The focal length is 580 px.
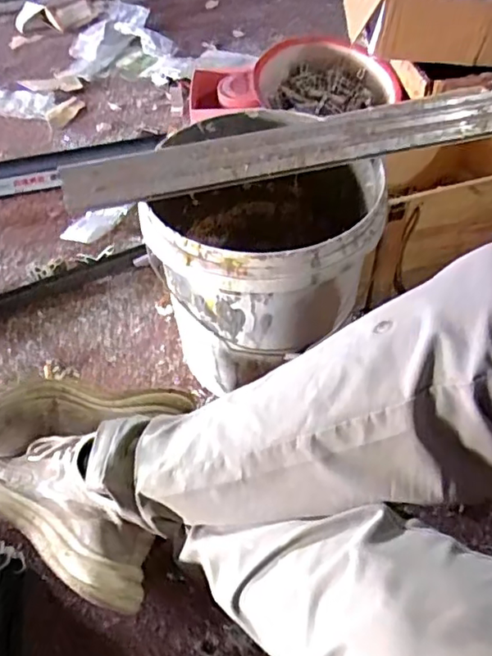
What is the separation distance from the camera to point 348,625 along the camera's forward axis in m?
0.38

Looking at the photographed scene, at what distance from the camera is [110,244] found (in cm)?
112.1

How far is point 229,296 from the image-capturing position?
651 mm

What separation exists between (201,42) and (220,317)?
4.714ft

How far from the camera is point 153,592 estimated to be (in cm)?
69.6

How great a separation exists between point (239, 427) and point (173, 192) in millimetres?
279

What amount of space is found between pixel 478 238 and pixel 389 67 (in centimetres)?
44.5

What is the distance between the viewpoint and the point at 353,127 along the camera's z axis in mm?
665

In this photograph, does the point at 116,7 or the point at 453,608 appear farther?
the point at 116,7

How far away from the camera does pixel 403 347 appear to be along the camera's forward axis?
1.535 ft

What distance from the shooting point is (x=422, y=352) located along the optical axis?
0.45 metres

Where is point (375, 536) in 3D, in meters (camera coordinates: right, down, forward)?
(0.093, 0.148, 0.434)

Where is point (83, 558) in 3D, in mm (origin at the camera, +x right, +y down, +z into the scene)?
(-155, 217, 576)

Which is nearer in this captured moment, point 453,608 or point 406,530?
point 453,608

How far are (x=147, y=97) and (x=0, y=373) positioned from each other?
0.91m

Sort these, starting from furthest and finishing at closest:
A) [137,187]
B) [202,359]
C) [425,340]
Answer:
1. [202,359]
2. [137,187]
3. [425,340]

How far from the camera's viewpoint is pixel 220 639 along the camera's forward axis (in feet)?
2.18

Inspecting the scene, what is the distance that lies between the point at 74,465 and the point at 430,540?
0.37m

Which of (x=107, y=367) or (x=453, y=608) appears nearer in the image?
(x=453, y=608)

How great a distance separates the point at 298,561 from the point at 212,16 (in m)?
1.96

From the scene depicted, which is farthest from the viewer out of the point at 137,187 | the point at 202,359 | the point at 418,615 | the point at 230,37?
the point at 230,37

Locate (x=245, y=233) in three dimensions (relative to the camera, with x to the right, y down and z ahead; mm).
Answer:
(-1, -158, 957)

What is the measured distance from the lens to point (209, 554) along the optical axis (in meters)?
0.54
